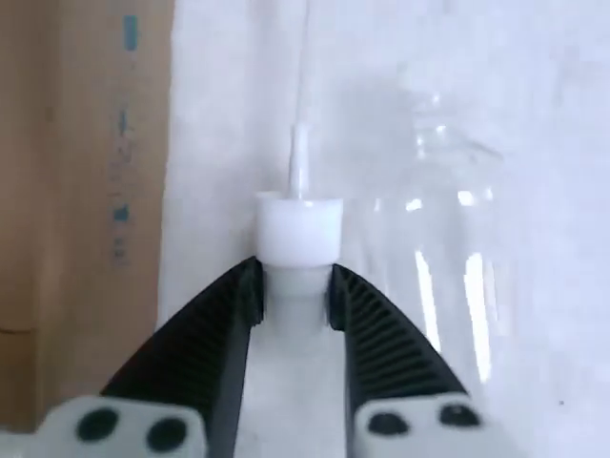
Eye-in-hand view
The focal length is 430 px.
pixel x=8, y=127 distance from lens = 0.16 metres
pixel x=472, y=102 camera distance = 0.15 metres
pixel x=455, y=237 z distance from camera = 0.15 metres
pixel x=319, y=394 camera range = 0.16 metres
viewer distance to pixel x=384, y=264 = 0.16 metres
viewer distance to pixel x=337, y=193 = 0.16 metres
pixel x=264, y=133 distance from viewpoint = 0.16 metres
